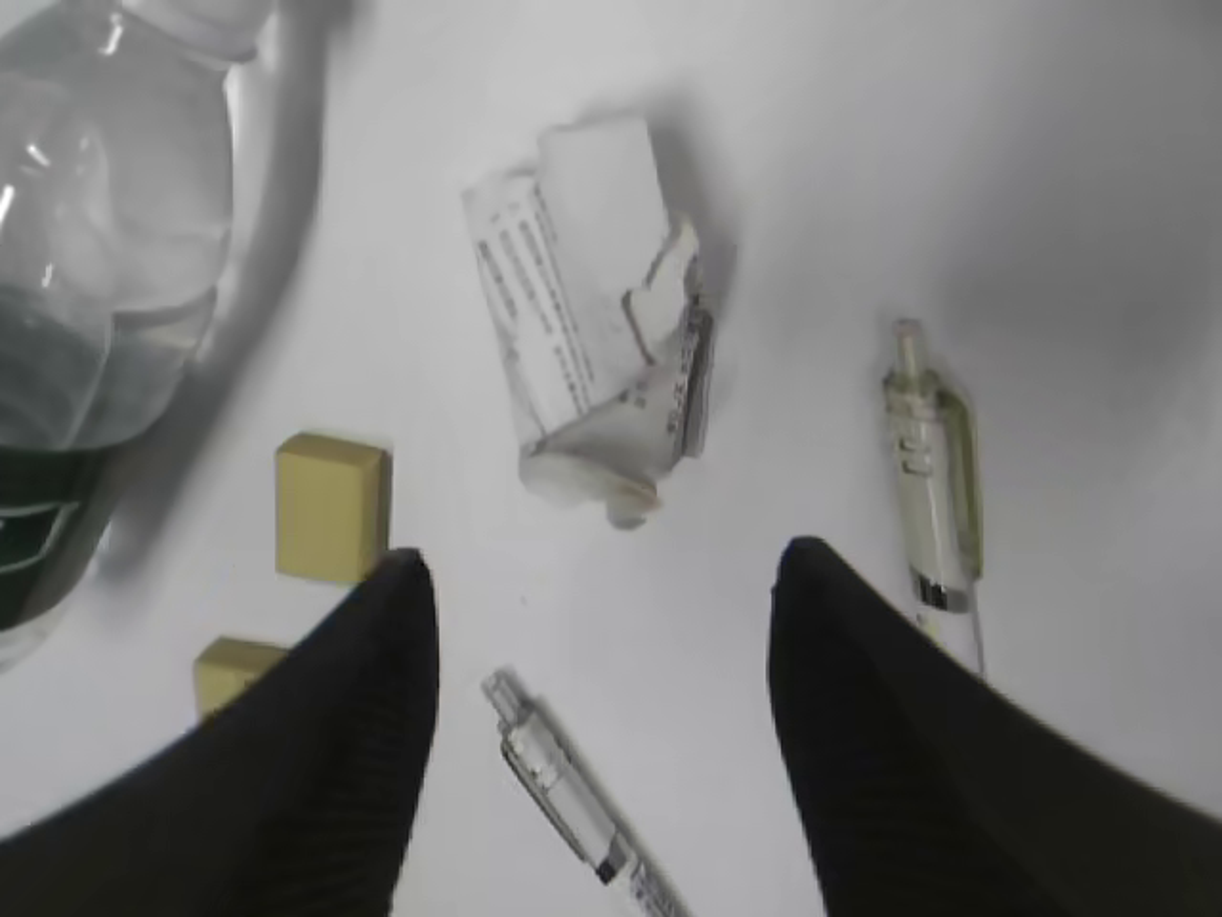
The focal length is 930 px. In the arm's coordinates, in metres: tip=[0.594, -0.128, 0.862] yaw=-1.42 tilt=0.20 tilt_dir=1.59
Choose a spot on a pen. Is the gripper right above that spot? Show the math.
Pen: at (531, 749)
Going straight down, the gripper lands at: (676, 392)
Error right in the picture ≈ -0.033 m
Error up in the picture ≈ -0.095 m
Picture right, in the arm's axes = (cos(yaw), sin(yaw)) = (cos(-1.42), sin(-1.42)) = (0.150, -0.989)
Picture up, in the arm's axes = (-sin(yaw), cos(yaw)) = (0.989, 0.150)
Move = error right * picture right + error up * picture up = -0.033 * (0.150, -0.989) + (-0.095) * (0.989, 0.150) = (-0.099, 0.018) m
New position = tip + move = (0.594, -0.128) + (-0.099, 0.018) = (0.495, -0.110) m
Length of the move = sqrt((-0.099)^2 + 0.018^2) = 0.101 m
Lined up (within 0.02 m)? 0.101 >= 0.02, so no
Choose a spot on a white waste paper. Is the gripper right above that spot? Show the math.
White waste paper: at (587, 266)
Going straight down, the gripper lands at: (676, 392)
Error right in the picture ≈ -0.014 m
Error up in the picture ≈ 0.032 m
Picture right, in the arm's axes = (cos(yaw), sin(yaw)) = (cos(-1.42), sin(-1.42)) = (0.150, -0.989)
Picture up, in the arm's axes = (-sin(yaw), cos(yaw)) = (0.989, 0.150)
Move = error right * picture right + error up * picture up = -0.014 * (0.150, -0.989) + 0.032 * (0.989, 0.150) = (0.030, 0.019) m
New position = tip + move = (0.594, -0.128) + (0.030, 0.019) = (0.624, -0.109) m
Length of the move = sqrt(0.030^2 + 0.019^2) = 0.036 m
Lined up (within 0.02 m)? 0.036 >= 0.02, so no
